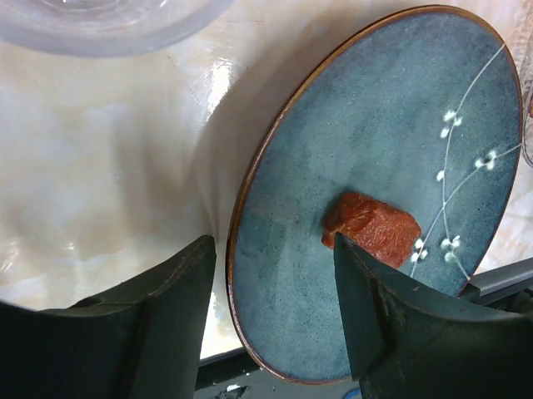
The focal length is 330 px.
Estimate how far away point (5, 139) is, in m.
0.102
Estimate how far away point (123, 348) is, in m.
0.061
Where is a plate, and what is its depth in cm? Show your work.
Location: (405, 120)
Edges: (270, 370), (480, 19)
Size in the image = sqrt((480 - 270)^2 + (370 - 19)^2) = 409 px
Actual size: about 19.7 cm
Depth = focal length * actual size / size in the image = 330 * 19.7 / 409 = 15.9 cm
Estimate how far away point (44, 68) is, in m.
0.100
